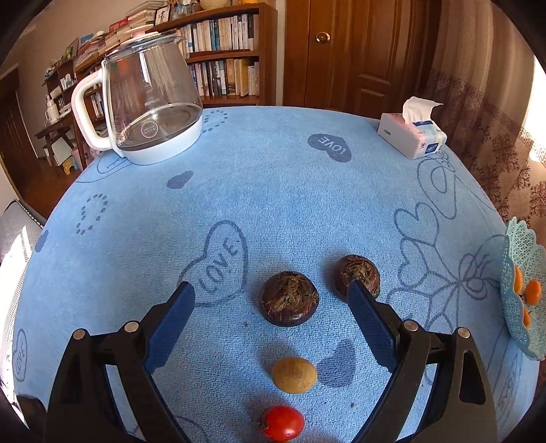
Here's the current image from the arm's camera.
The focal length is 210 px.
**Which is nearer in depth, pixel (281, 153) or pixel (276, 131)?
Options: pixel (276, 131) | pixel (281, 153)**
pixel (281, 153)

**What's the camera depth reading for pixel (189, 136)?
Options: 101.5 cm | 52.5 cm | 14.0 cm | 27.2 cm**
27.2 cm

**From the camera, how far is pixel (408, 279)?
Options: 16.0 cm | 9.7 cm**
16.0 cm

**is pixel (314, 314) closer than 8 cm to the camera
Options: No | Yes**
No

**Distance of pixel (349, 178) from the lens?
Options: 24.2 cm | 8.2 cm | 16.8 cm | 11.7 cm**
24.2 cm

**Pixel (276, 131) is how far from pixel (189, 136)?
Options: 13.4 cm | 21.1 cm | 8.5 cm**
13.4 cm

**Work out how far pixel (262, 66) is from the camera's viewpoint.
Options: 156.2 cm | 79.9 cm | 40.8 cm | 305.7 cm**
79.9 cm

